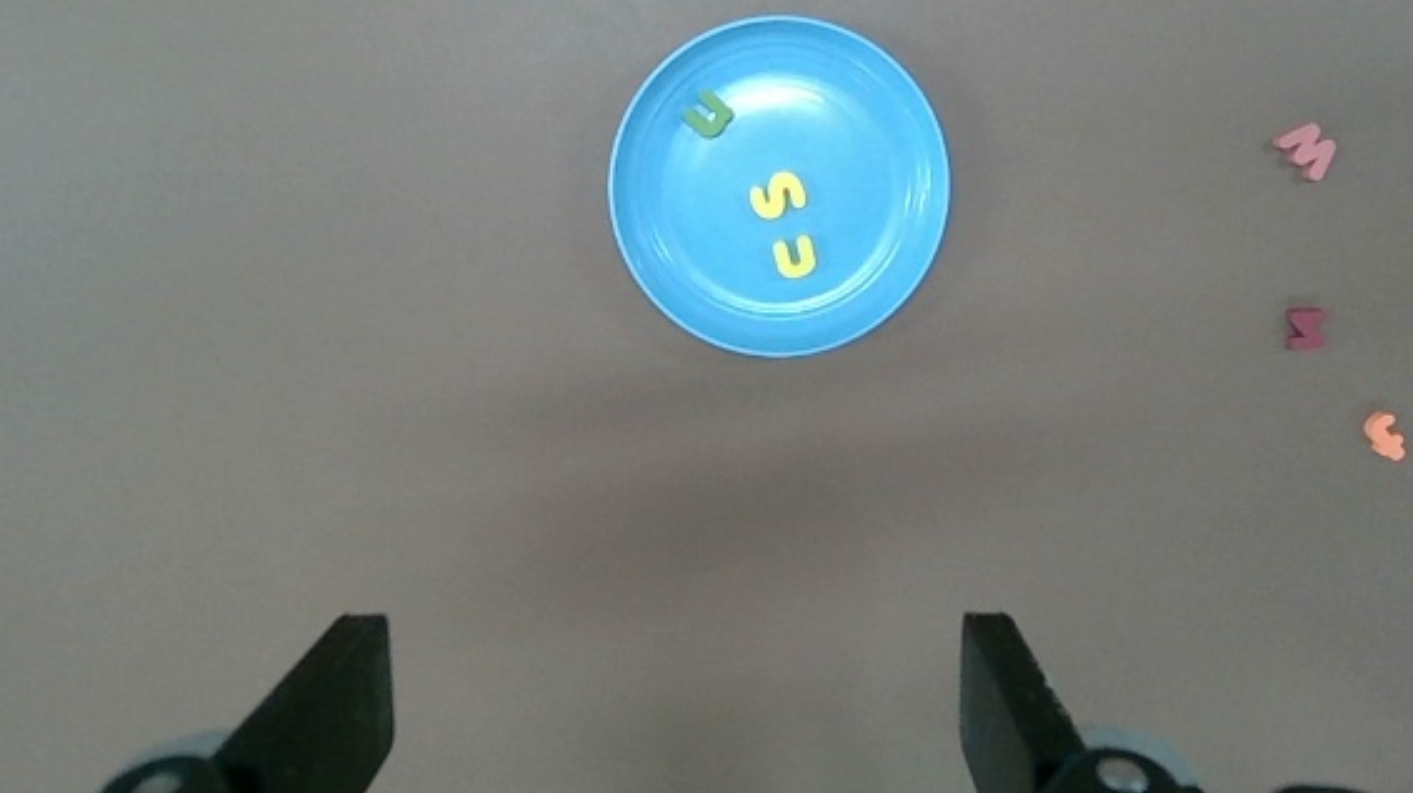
Q: Measure the width of the blue plate near (779, 163) from the image.
A: 7.7 in
